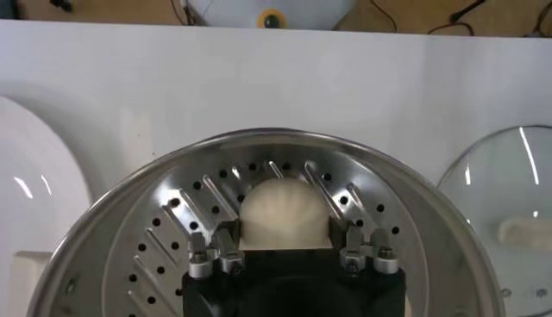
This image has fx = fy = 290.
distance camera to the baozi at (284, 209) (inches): 8.9
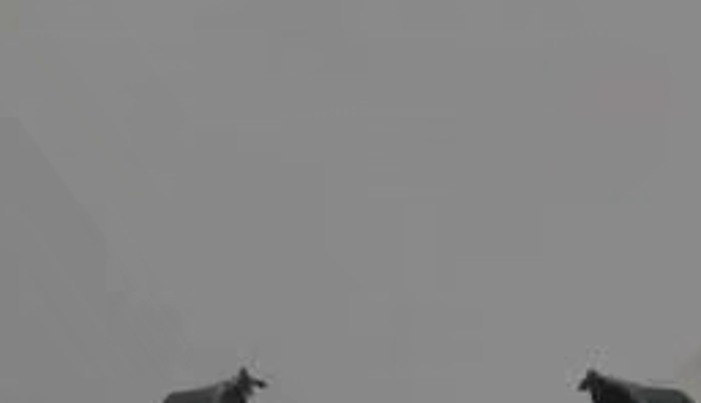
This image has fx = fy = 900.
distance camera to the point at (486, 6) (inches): 24.6
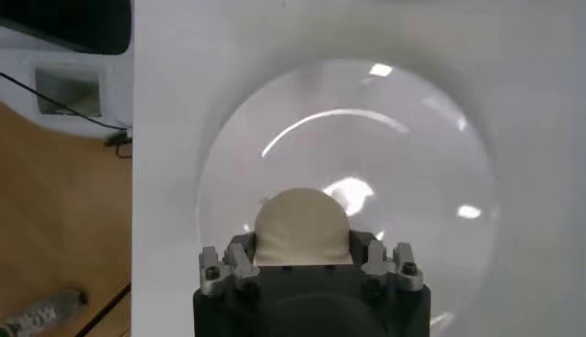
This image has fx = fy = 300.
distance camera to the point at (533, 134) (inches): 13.5
